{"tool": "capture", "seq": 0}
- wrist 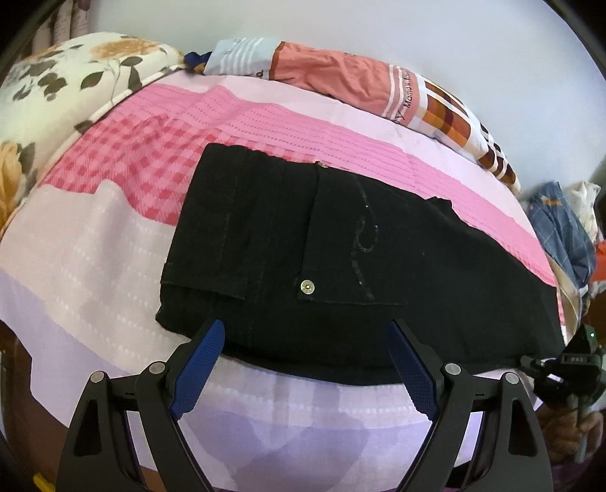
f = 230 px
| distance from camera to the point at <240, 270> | 15.0cm |
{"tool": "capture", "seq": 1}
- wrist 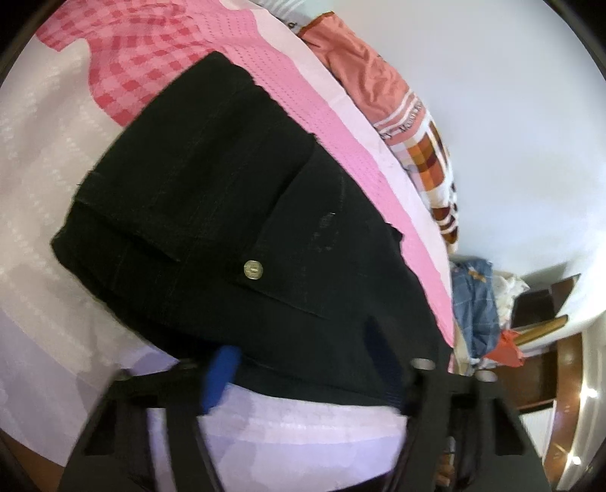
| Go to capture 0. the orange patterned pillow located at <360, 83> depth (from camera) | 44.8cm |
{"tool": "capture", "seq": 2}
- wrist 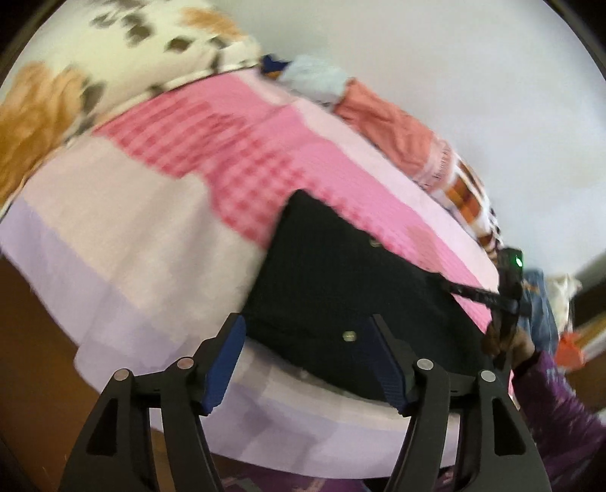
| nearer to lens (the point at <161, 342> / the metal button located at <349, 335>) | the point at <161, 342> |
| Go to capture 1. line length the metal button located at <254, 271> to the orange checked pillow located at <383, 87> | 56.3cm |
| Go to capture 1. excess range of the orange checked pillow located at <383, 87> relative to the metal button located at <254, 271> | 30.1cm |
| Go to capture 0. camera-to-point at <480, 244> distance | 29.8cm |
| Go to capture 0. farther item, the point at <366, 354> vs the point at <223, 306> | the point at <366, 354> |
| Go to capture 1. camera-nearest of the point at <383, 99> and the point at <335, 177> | the point at <335, 177> |
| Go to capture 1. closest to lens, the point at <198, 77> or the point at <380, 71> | the point at <198, 77> |
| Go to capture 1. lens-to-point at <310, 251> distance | 17.3cm |
